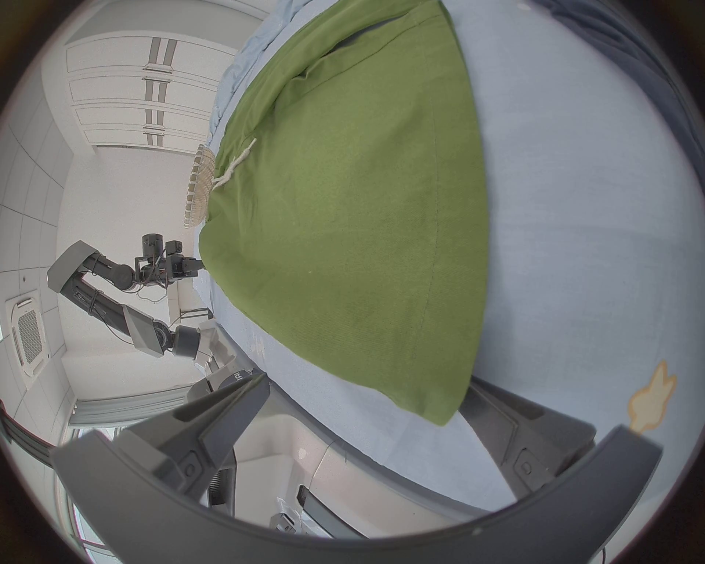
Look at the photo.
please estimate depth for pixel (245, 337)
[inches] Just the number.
10.6
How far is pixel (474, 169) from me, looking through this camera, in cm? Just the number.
6.3
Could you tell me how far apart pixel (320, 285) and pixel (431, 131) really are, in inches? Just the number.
4.2
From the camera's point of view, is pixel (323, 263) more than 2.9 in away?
yes
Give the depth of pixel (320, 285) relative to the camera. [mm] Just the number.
121
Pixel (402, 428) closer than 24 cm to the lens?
yes
